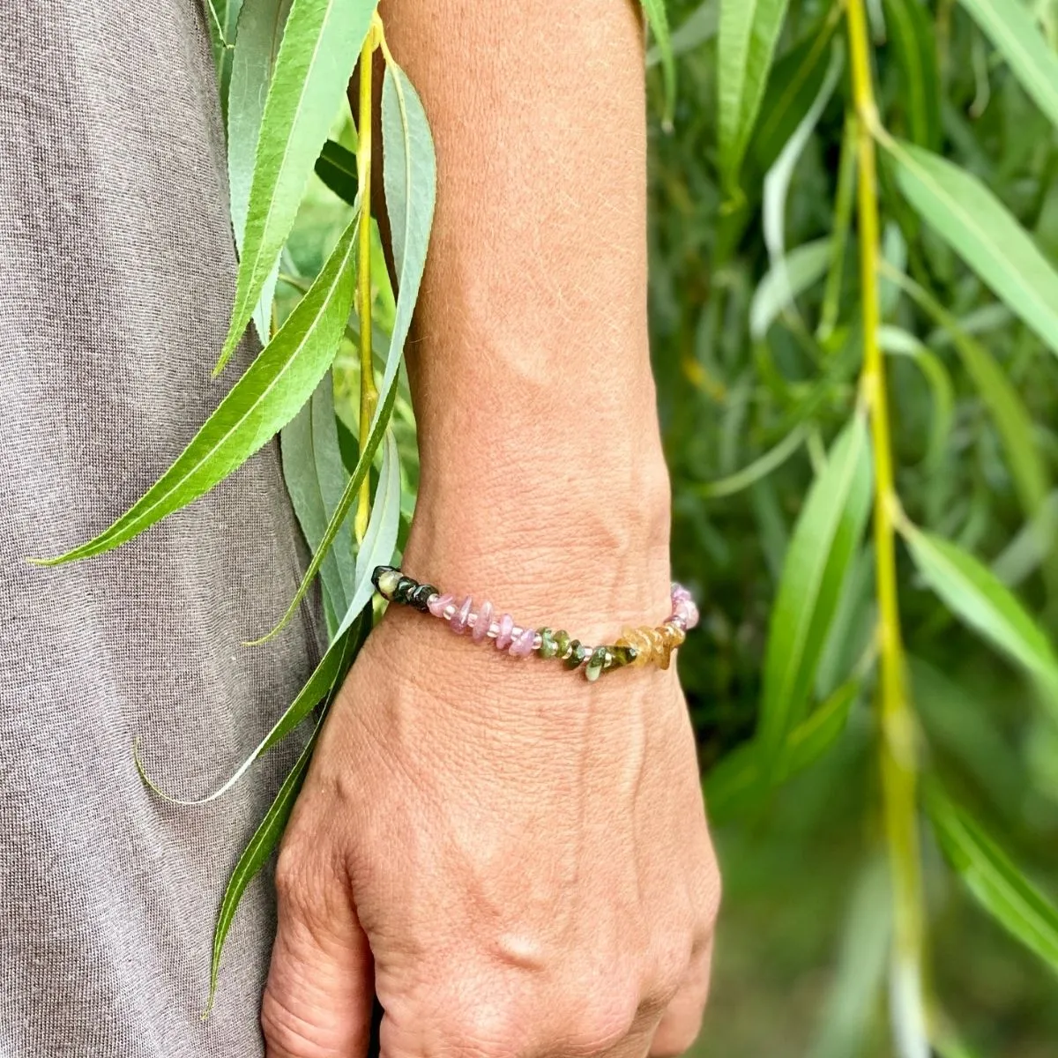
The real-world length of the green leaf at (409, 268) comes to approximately 5 in.
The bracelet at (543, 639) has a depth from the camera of 14 in.
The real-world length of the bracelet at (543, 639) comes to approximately 3 in.
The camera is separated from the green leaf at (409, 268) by 13 in.
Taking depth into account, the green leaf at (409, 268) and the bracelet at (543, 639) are 3 in apart.
